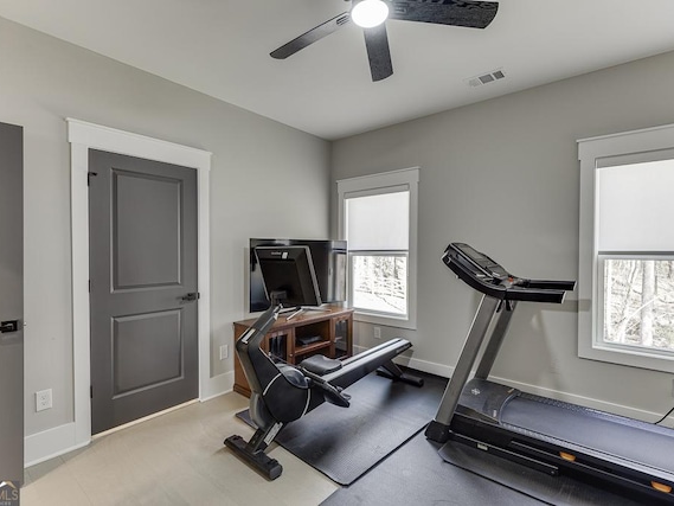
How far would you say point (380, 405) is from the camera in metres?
3.03

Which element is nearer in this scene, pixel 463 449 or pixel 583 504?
pixel 583 504

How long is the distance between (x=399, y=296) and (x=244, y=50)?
286 centimetres

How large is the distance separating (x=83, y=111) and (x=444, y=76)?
9.04 feet

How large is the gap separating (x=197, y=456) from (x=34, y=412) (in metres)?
1.08

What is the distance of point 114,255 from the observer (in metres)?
2.53

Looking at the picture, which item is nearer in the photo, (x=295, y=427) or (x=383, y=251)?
(x=295, y=427)

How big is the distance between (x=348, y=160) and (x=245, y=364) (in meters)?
2.97

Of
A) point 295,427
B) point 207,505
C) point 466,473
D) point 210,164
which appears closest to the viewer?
point 207,505

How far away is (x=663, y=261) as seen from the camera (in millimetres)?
2667

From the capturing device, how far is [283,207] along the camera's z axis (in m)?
3.88

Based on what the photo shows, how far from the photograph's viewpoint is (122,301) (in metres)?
2.59

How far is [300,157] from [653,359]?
3654mm

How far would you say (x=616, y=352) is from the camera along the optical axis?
2.76 meters

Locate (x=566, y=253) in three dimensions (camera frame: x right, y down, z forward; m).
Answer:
(1.90, 0.00, 2.97)

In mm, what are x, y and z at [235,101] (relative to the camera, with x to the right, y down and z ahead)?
(-974, -1444, 3277)

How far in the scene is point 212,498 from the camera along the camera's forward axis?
1.88 m

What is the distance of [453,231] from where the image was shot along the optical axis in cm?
358

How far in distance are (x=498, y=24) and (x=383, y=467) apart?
9.44 ft

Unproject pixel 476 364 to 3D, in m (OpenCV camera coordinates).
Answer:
(1.35, 1.08, 3.45)

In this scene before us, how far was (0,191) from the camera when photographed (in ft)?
6.16

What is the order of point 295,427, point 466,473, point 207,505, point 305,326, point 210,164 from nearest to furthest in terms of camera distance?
point 207,505, point 466,473, point 295,427, point 210,164, point 305,326
